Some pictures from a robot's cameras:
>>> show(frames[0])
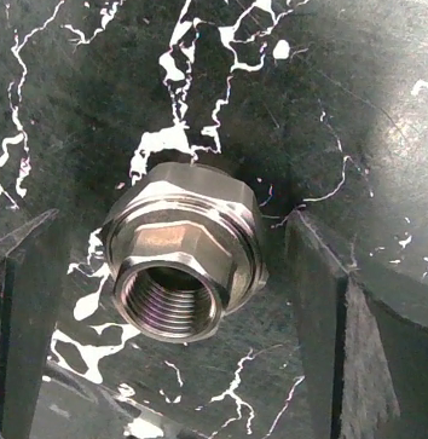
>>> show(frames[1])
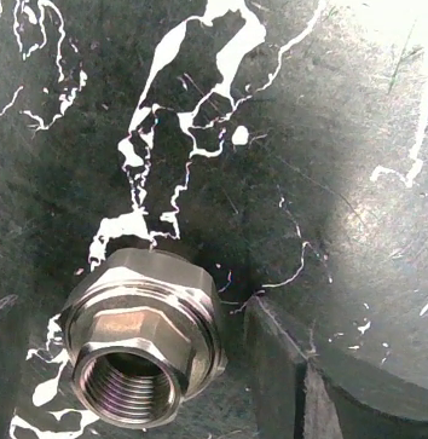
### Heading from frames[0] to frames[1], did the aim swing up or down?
Up

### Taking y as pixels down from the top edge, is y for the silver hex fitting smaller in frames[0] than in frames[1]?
Yes

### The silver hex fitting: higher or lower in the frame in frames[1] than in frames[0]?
Lower

